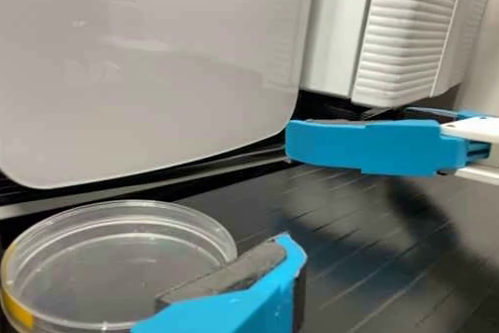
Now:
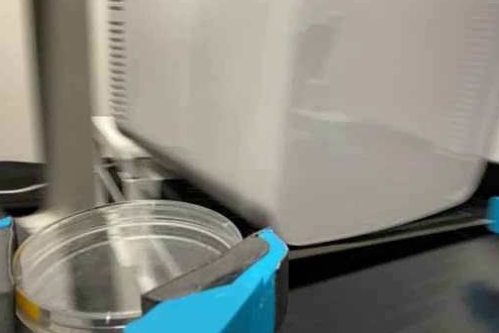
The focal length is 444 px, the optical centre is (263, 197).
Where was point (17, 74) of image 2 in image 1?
out of view
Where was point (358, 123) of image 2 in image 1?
[107, 34]
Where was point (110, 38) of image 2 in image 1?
out of view
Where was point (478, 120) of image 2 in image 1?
[281, 41]
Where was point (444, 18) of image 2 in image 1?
out of view
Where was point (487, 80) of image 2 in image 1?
out of view
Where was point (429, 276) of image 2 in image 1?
[212, 213]
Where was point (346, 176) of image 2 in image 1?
[104, 104]
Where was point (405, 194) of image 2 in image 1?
[200, 126]
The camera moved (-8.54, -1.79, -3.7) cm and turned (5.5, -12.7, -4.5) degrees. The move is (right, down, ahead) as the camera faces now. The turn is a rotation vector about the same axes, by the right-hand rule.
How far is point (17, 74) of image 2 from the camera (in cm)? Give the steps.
Match in image 1: out of view, so can't triangulate
Depth by eye ≈ 75.3 cm
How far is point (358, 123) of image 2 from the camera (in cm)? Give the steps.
Match in image 1: (107, 34)
Lens distortion: small
Corrected for the turn = (107, 34) rotated by (-5.5, 12.7, 4.5) degrees = (224, 80)
Shift in x = 224 − 358 = -134 px
Pixels from centre = 224 − 263 = -39 px
Depth = (focal length × move right − pixels from centre × move ahead) ÷ shift = (444 × (-8.54) − (-39) × (-3.7)) ÷ (-134) = (-3791.76 − 144.3) ÷ (-134) = -3936.06 ÷ (-134) = 29.4 cm
